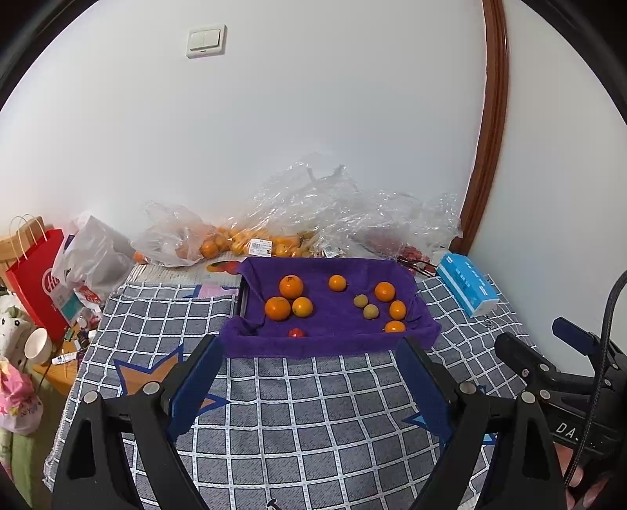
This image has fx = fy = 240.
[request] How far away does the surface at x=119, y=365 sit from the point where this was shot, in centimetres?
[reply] 26.6 centimetres
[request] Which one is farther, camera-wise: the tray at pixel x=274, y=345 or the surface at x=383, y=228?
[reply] The surface at x=383, y=228
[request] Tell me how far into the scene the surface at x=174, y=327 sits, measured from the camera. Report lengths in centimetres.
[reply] 35.4 centimetres
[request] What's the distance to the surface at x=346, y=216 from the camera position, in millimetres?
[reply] 509 millimetres
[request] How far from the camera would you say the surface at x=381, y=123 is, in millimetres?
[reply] 492 millimetres
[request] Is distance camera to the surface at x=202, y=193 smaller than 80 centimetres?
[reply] Yes
